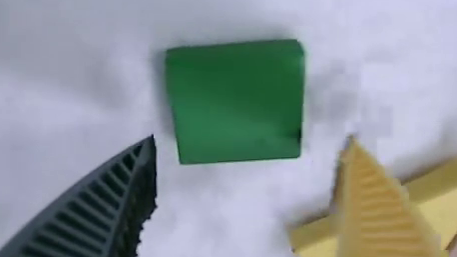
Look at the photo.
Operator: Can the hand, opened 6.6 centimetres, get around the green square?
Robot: yes
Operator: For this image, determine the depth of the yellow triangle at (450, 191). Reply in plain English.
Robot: Somewhere near 13.6 centimetres.
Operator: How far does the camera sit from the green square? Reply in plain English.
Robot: 12.1 centimetres, roughly.
